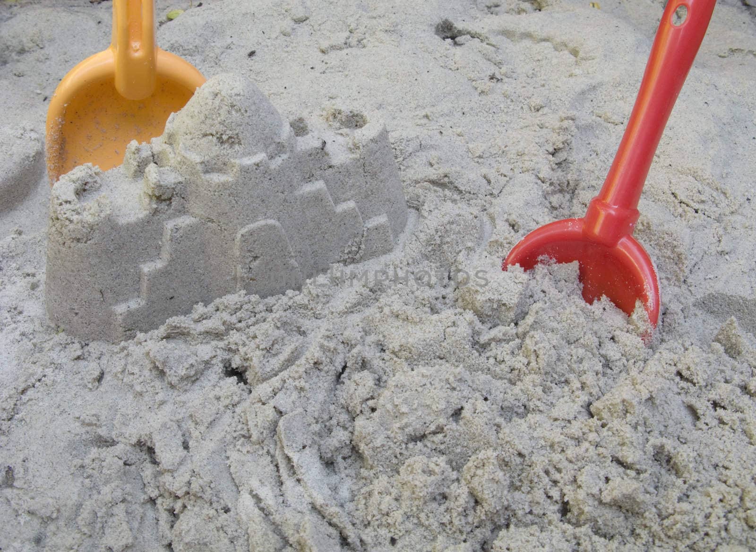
Give me the longest visible dimension of the sand castle tower located at [218, 214]. Report lengths in metres.

approx. 0.170 meters

Tell me how far into the scene the sand castle tower located at [218, 214] sits, measured from the camera. Report lengths in metres.

approx. 0.460 meters

